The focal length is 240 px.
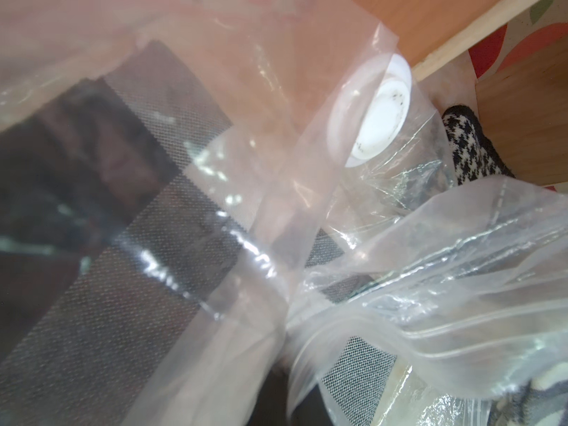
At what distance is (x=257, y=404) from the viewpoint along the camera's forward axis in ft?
0.20

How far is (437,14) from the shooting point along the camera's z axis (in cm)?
10.9

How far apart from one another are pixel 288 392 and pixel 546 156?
482mm

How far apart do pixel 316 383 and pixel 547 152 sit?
47.5cm

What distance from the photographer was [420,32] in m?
0.12

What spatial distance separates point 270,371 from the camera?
7.3cm

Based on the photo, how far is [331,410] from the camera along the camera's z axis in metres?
0.15

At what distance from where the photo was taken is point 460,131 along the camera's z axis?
299mm

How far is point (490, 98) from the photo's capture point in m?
0.40

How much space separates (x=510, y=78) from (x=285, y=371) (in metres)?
0.54

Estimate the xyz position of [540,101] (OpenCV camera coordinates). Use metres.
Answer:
(0.383, -0.156, 0.342)

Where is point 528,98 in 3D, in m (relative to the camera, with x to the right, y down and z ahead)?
(0.378, -0.166, 0.355)

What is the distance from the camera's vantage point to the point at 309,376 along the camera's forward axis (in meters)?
0.07
